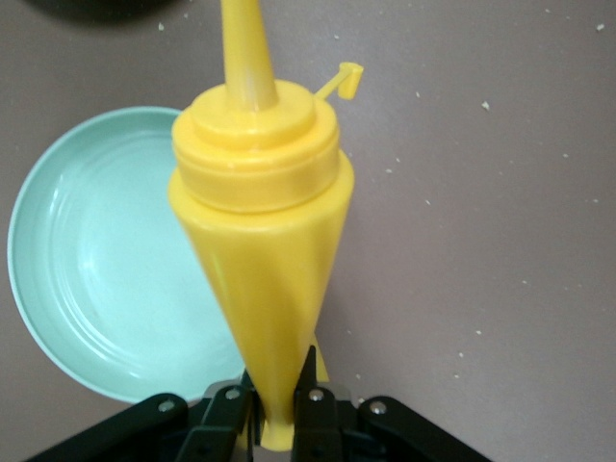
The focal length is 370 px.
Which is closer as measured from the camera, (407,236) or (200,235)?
(200,235)

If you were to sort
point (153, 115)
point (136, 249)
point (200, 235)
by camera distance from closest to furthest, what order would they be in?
point (200, 235) < point (153, 115) < point (136, 249)

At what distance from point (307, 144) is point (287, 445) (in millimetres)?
119

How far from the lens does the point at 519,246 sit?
0.26 metres

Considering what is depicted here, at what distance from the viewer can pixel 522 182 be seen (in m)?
0.25

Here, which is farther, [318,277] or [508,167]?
[508,167]

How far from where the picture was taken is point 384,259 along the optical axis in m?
0.26

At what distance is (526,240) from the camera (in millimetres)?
255

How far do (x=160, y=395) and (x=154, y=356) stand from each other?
17.0 centimetres

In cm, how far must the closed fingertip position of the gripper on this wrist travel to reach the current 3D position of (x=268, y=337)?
6.6

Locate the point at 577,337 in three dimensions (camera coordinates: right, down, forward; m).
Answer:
(0.184, 0.072, 0.255)

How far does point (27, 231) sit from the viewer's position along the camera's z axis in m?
0.26

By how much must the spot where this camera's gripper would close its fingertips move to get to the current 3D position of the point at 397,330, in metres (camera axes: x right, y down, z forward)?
(0.072, 0.010, 0.100)

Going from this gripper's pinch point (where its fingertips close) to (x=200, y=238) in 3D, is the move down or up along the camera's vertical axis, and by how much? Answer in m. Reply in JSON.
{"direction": "up", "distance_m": 0.058}

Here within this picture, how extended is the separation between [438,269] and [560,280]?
0.274 feet

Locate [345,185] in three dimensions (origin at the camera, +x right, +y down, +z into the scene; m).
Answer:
(0.008, -0.011, 0.088)

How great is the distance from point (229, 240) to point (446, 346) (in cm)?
22.6

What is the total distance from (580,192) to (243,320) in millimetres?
257

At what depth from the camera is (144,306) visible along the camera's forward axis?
0.27 m

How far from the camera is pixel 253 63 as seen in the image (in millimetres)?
74

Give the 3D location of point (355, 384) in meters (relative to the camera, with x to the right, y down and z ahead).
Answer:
(0.033, 0.109, 0.267)

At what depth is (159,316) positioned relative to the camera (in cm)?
26.9

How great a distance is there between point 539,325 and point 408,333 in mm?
90

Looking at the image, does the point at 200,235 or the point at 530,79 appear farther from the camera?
the point at 530,79

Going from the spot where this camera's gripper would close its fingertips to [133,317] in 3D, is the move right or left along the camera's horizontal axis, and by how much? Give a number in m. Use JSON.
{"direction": "left", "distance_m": 0.119}

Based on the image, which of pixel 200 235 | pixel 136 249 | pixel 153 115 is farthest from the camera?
pixel 136 249

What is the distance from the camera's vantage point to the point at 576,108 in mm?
249
